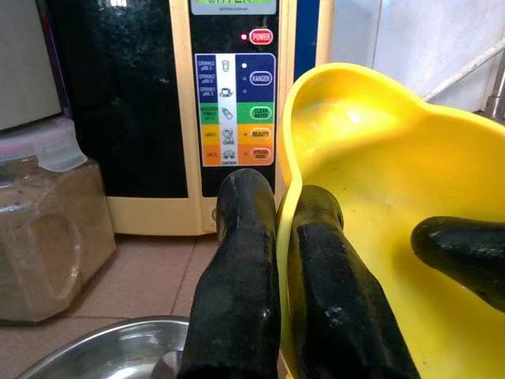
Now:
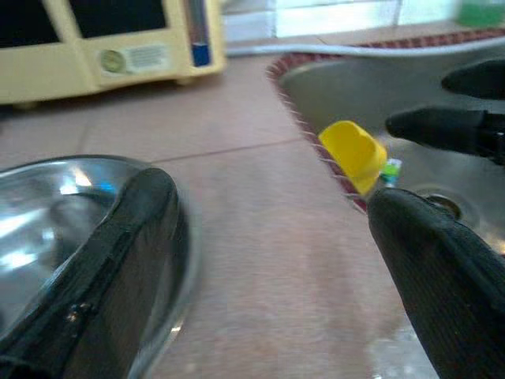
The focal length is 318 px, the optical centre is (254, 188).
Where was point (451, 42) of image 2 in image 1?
out of view
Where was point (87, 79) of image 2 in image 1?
[198, 225]
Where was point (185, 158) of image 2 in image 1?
hidden
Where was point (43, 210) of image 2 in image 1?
[151, 363]
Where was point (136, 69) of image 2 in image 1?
hidden
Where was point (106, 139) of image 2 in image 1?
hidden
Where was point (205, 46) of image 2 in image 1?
hidden
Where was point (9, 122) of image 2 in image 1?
[127, 247]
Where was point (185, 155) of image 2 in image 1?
hidden
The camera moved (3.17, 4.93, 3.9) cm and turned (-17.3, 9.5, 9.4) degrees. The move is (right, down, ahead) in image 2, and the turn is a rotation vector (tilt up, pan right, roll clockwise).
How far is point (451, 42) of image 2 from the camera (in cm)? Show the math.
In image 1: out of view, so can't triangulate
Depth by eye ≈ 43.3 cm
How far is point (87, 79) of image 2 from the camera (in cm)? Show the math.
In image 1: (198, 225)
Lens distortion: small
Without the rotation = (198, 225) rotated by (17.3, -9.5, -9.4) degrees = (140, 142)
Disparity in y = 142 - 79 = 63 px
Pixels from centre = 142 - 188 = -46 px
Depth = (focal length × move down - pixels from centre × move ahead) / disparity = (318 × 4.93 - (-46) × 3.9) / 63 = (1567.74 - (-179.4)) / 63 = 1747.14 / 63 = 27.7 cm
